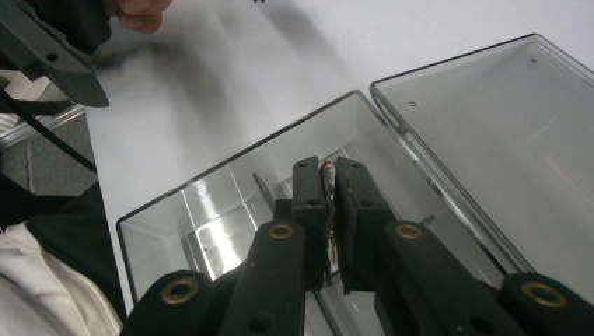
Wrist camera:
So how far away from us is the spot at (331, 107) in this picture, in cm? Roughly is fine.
13 centimeters
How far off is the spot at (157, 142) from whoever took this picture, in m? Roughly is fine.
0.20 meters
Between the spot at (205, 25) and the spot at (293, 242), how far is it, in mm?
226 millimeters
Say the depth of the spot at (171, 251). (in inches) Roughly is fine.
7 inches
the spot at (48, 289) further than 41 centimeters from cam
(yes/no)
No
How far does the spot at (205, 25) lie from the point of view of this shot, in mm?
238 millimeters
